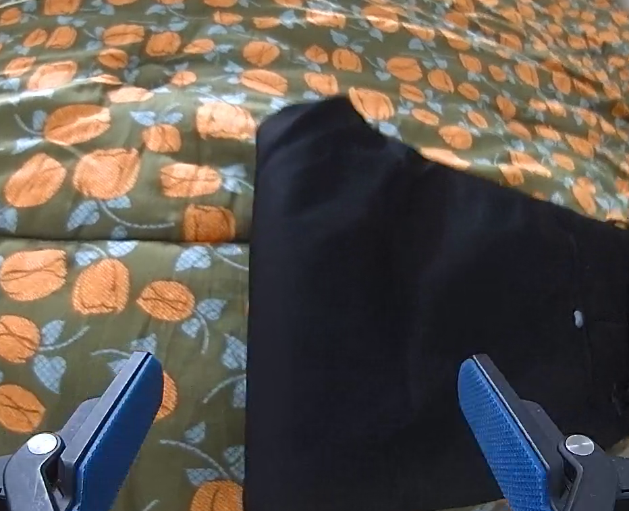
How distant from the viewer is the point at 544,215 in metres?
0.268

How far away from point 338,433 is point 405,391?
1.59 inches

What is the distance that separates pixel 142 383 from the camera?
0.327 feet

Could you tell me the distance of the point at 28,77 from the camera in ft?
0.949

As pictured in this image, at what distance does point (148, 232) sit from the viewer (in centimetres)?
24.3

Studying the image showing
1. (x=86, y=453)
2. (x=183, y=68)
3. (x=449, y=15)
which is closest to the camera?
(x=86, y=453)

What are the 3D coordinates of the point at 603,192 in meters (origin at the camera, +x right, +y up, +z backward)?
(0.342, 0.073, -0.404)

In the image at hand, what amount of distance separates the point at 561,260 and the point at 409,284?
12.3 centimetres

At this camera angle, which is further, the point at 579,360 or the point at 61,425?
the point at 579,360

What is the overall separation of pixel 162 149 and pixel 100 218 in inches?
2.81

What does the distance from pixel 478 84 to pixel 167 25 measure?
0.371 meters

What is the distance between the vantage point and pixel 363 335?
0.656 feet

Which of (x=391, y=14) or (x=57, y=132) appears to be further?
(x=391, y=14)

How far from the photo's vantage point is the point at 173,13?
380mm

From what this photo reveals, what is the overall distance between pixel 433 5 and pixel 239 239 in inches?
22.07

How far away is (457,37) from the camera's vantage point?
48.9 cm

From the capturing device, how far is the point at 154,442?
0.587 ft

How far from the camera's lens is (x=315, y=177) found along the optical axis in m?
0.242

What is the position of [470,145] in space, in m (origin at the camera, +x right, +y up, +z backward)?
(0.158, 0.110, -0.389)

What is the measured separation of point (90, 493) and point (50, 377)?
144mm

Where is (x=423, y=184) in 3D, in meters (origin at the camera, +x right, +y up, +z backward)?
(0.072, 0.046, -0.265)

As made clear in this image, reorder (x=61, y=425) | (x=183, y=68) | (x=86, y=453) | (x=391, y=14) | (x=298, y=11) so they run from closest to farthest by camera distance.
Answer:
(x=86, y=453) → (x=61, y=425) → (x=183, y=68) → (x=298, y=11) → (x=391, y=14)

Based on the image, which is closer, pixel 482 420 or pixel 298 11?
pixel 482 420
